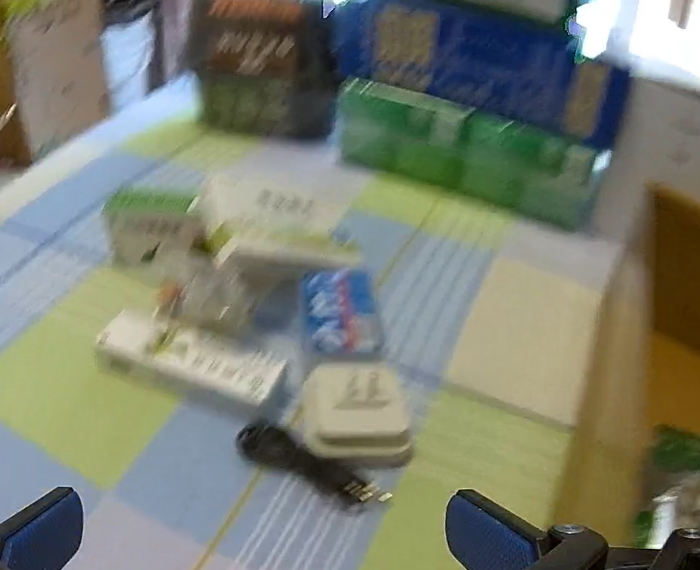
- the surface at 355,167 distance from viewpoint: 597mm.
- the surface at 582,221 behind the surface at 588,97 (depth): 83mm.
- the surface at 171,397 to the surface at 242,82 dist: 379mm.
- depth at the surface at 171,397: 342mm.
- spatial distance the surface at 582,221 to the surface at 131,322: 438mm.
